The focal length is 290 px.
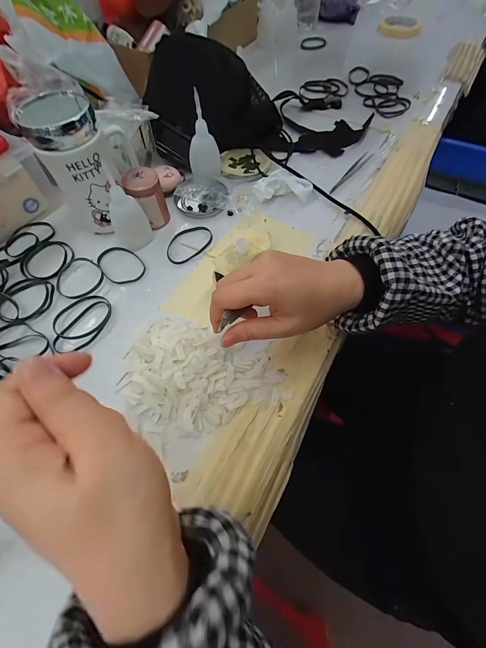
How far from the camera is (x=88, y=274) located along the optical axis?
36.1 cm

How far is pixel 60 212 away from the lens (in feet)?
1.31

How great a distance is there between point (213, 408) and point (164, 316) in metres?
0.12

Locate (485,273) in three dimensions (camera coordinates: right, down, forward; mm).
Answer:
(249, -52, 296)

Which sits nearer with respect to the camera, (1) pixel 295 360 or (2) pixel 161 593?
(2) pixel 161 593

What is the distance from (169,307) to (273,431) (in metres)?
0.18

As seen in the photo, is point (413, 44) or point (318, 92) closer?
point (318, 92)

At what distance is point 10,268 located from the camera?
368mm

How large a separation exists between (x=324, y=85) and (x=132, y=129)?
427 mm

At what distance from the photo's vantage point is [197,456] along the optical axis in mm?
266

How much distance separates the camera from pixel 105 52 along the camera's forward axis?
0.42 m

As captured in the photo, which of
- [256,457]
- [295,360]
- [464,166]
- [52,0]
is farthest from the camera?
[464,166]

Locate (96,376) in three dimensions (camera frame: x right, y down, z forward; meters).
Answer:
(-0.154, 0.055, 0.302)

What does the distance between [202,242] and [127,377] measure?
0.20 m

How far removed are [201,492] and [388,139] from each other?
59.8 cm

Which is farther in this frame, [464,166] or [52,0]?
[464,166]

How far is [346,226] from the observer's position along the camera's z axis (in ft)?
1.32

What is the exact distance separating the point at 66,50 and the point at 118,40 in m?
0.22

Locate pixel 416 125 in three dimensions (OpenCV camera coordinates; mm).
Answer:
(312, -356, 516)

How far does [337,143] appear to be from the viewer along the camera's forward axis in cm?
48.0

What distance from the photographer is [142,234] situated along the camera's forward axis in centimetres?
37.8

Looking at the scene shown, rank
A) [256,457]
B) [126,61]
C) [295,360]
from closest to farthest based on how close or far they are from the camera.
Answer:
[256,457]
[295,360]
[126,61]

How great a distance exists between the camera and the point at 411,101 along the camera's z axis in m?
0.55
